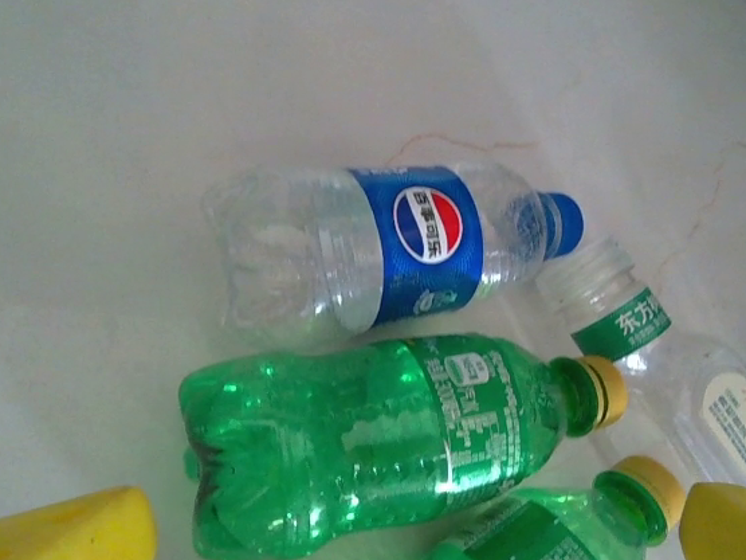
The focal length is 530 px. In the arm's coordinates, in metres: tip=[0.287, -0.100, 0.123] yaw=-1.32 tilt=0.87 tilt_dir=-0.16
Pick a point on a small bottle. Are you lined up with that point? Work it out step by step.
Small bottle: pixel (691, 384)
Going straight down, the gripper lands at: (332, 508)
Error right in the image ~ 0.144 m
Error up in the image ~ 0.043 m
Image right, in the arm's axes = (cos(yaw), sin(yaw)) = (cos(-1.32), sin(-1.32)) = (0.248, -0.969)
Image up, in the arm's axes = (-sin(yaw), cos(yaw)) = (0.969, 0.248)
Move = error right * image right + error up * image up = 0.144 * (0.248, -0.969) + 0.043 * (0.969, 0.248) = (0.077, -0.129) m
New position = tip + move = (0.287, -0.100) + (0.077, -0.129) = (0.364, -0.229) m
Length of the move = sqrt(0.077**2 + (-0.129)**2) = 0.150 m
Lined up (within 0.02 m)? 0.150 >= 0.02, so no
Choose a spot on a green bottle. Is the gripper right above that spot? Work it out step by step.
Green bottle: pixel (396, 431)
Going straight down, the gripper lands at: (332, 508)
Error right in the image ~ 0.018 m
Error up in the image ~ 0.020 m
Image right, in the arm's axes = (cos(yaw), sin(yaw)) = (cos(-1.32), sin(-1.32)) = (0.248, -0.969)
Image up, in the arm's axes = (-sin(yaw), cos(yaw)) = (0.969, 0.248)
Move = error right * image right + error up * image up = 0.018 * (0.248, -0.969) + 0.020 * (0.969, 0.248) = (0.024, -0.012) m
New position = tip + move = (0.287, -0.100) + (0.024, -0.012) = (0.311, -0.112) m
Length of the move = sqrt(0.024**2 + (-0.012)**2) = 0.027 m
Lined up (within 0.02 m)? 0.027 >= 0.02, so no
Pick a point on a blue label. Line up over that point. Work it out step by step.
Blue label: pixel (423, 206)
Going straight down, the gripper lands at: (332, 508)
Error right in the image ~ 0.027 m
Error up in the image ~ 0.094 m
Image right, in the arm's axes = (cos(yaw), sin(yaw)) = (cos(-1.32), sin(-1.32)) = (0.248, -0.969)
Image up, in the arm's axes = (-sin(yaw), cos(yaw)) = (0.969, 0.248)
Move = error right * image right + error up * image up = 0.027 * (0.248, -0.969) + 0.094 * (0.969, 0.248) = (0.098, -0.003) m
New position = tip + move = (0.287, -0.100) + (0.098, -0.003) = (0.385, -0.103) m
Length of the move = sqrt(0.098**2 + (-0.003)**2) = 0.098 m
Already lined up (within 0.02 m)? 0.098 >= 0.02, so no
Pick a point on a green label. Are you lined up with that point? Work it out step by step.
Green label: pixel (640, 320)
Going straight down, the gripper lands at: (332, 508)
Error right in the image ~ 0.130 m
Error up in the image ~ 0.070 m
Image right, in the arm's axes = (cos(yaw), sin(yaw)) = (cos(-1.32), sin(-1.32)) = (0.248, -0.969)
Image up, in the arm's axes = (-sin(yaw), cos(yaw)) = (0.969, 0.248)
Move = error right * image right + error up * image up = 0.130 * (0.248, -0.969) + 0.070 * (0.969, 0.248) = (0.100, -0.109) m
New position = tip + move = (0.287, -0.100) + (0.100, -0.109) = (0.387, -0.209) m
Length of the move = sqrt(0.100**2 + (-0.109)**2) = 0.148 m
Lined up (within 0.02 m)? 0.148 >= 0.02, so no
